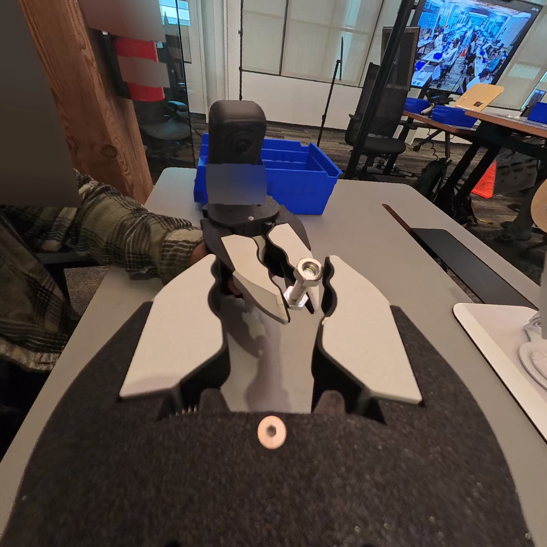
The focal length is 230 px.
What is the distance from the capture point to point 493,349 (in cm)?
31.4

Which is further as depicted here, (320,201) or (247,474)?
(320,201)

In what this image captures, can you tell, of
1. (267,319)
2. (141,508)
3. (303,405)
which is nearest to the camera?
(141,508)

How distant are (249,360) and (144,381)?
8.53 inches

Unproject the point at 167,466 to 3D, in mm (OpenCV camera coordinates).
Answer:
(-20, 37, 44)

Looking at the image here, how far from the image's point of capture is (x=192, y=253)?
0.922 ft

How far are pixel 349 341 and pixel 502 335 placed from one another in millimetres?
408

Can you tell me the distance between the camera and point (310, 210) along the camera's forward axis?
52.2 cm

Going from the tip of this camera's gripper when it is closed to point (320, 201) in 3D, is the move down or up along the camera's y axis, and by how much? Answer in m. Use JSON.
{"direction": "up", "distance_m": 0.149}

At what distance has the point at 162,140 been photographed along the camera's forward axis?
2.001m

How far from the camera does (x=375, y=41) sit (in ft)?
13.175

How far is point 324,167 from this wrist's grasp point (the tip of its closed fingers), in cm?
47.0

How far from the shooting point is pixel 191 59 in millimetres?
3554

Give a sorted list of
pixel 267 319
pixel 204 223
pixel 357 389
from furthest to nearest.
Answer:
1. pixel 267 319
2. pixel 204 223
3. pixel 357 389

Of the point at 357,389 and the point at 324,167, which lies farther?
the point at 324,167

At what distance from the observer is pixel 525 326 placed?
0.346 m

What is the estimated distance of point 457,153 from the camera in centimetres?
458.7

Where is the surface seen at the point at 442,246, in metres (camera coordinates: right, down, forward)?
(0.372, -0.061, 0.505)

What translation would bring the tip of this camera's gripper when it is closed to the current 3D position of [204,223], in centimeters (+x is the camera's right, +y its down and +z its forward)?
(-6.4, -3.7, 6.9)

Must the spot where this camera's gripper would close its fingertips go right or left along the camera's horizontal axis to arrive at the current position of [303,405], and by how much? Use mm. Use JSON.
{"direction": "right", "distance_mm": 31}

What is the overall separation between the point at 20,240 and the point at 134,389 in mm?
366

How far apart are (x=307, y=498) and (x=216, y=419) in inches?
0.89

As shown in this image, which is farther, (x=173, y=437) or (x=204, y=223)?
(x=204, y=223)

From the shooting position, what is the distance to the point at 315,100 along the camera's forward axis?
173.11 inches

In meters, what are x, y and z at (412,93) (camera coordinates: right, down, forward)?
(2.449, -3.161, 4.039)

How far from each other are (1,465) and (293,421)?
11.07 inches
